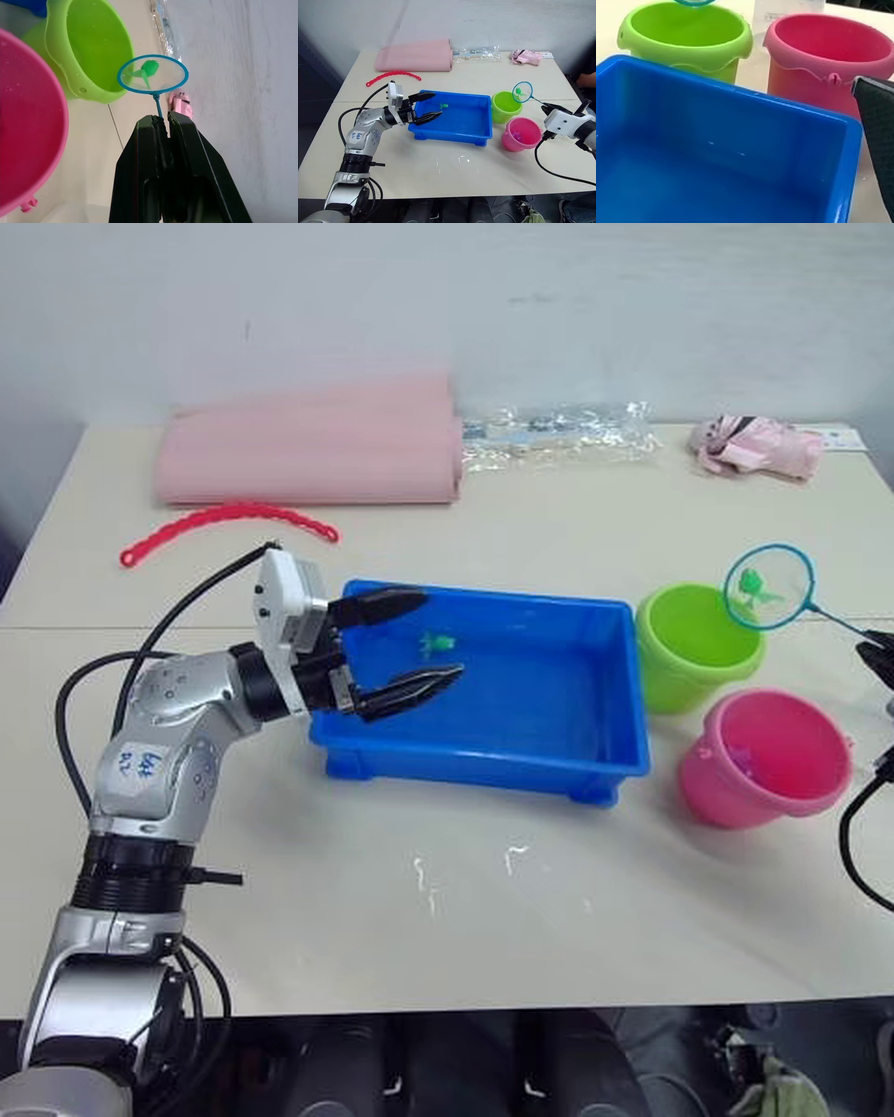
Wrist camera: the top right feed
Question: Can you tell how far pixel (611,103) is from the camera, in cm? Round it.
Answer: 34

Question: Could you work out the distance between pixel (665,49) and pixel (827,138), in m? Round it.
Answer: 0.14

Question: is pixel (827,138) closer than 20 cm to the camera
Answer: Nope

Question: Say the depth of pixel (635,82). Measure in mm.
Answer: 336

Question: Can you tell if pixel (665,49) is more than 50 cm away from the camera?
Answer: Nope

